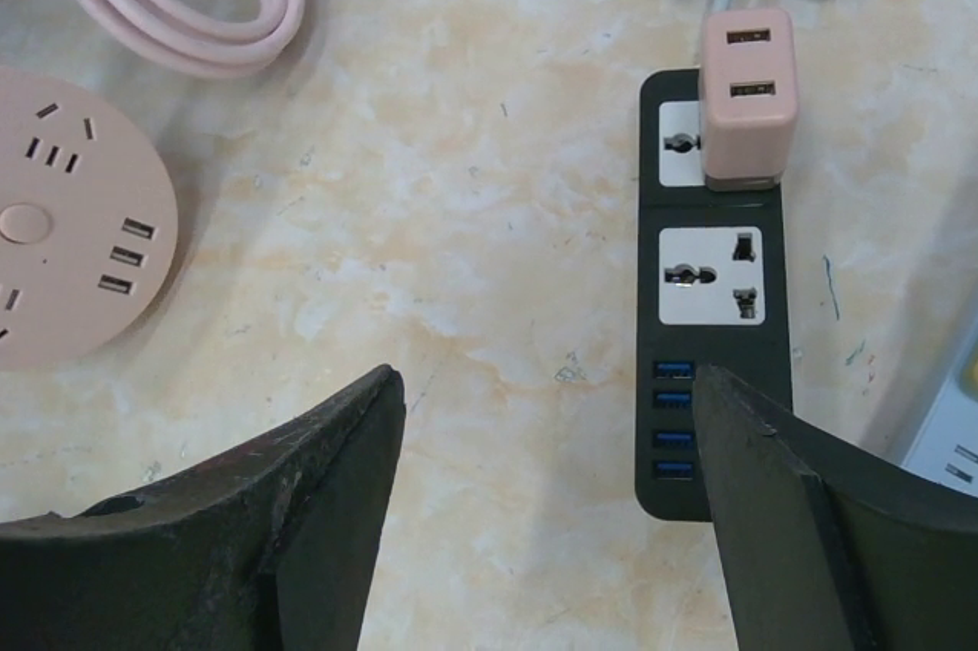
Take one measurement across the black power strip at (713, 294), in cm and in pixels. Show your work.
True size ≈ 4.8 cm
Opposite edges: (636, 294), (786, 295)
Size in pixels = √((786 − 636)² + (295 − 294)²) = 150 px
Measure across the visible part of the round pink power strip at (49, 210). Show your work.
True size ≈ 10.5 cm
Opposite edges: (49, 78), (49, 362)
Size in pixels = 362 − 78 = 284 px
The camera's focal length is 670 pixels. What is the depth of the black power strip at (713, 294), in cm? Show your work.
Distance from the camera = focal length × true size ÷ size in pixels = 670 × 4.8 ÷ 150 = 21.4 cm
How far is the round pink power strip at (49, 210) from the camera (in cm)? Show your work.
Distance from the camera = focal length × true size ÷ size in pixels = 670 × 10.5 ÷ 284 = 24.8 cm
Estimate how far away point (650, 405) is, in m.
0.210
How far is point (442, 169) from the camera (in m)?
0.283
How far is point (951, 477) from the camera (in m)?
0.193
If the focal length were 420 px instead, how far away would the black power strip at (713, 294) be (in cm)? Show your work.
Distance from the camera = focal length × true size ÷ size in pixels = 420 × 4.8 ÷ 150 = 13.4 cm
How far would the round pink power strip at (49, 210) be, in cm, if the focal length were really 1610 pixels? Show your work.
Distance from the camera = focal length × true size ÷ size in pixels = 1610 × 10.5 ÷ 284 = 59.5 cm
